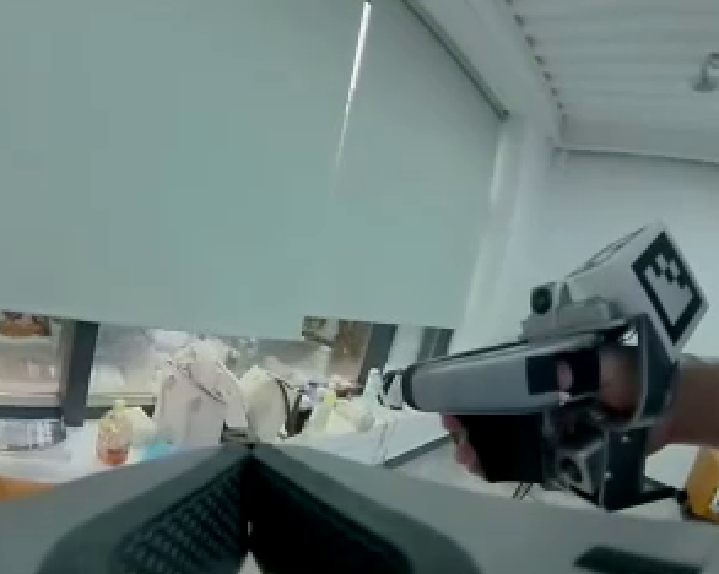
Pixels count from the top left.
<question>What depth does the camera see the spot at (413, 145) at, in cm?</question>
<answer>194.8 centimeters.</answer>
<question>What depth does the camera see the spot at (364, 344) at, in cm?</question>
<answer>233.4 centimeters.</answer>
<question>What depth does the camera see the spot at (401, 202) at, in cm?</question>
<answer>194.9 centimeters.</answer>
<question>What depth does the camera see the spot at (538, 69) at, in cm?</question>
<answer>258.2 centimeters.</answer>
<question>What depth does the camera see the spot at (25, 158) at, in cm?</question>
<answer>68.8 centimeters.</answer>
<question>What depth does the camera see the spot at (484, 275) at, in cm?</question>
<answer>283.5 centimeters.</answer>
